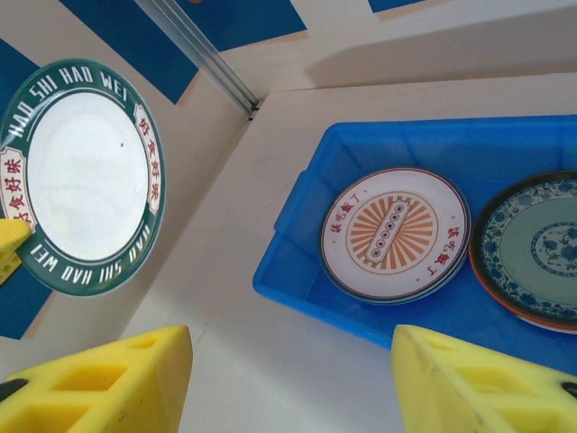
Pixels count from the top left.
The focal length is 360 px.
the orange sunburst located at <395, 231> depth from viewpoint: 42.2 centimetres
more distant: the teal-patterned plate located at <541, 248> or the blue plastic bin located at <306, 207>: the blue plastic bin
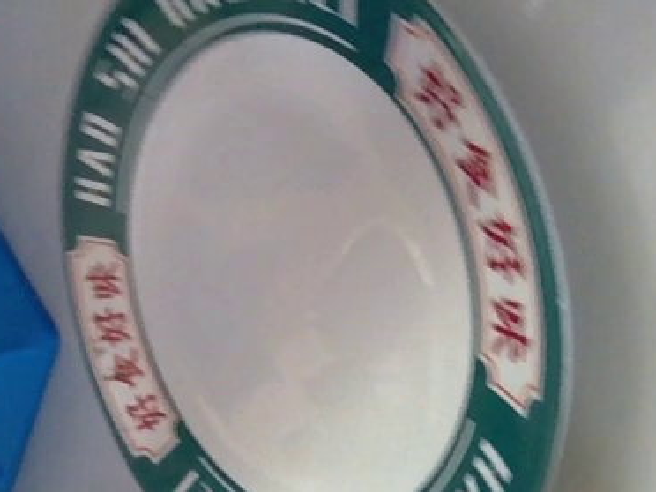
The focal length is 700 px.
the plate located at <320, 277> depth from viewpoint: 17.2 centimetres
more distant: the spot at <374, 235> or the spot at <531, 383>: the spot at <374, 235>
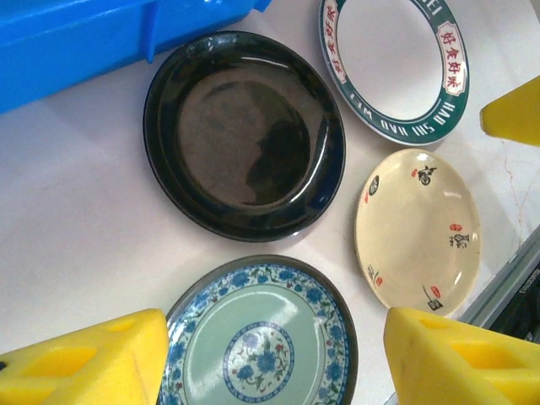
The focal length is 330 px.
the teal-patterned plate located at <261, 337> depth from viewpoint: 23.3 centimetres
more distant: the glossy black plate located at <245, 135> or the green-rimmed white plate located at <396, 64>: the green-rimmed white plate
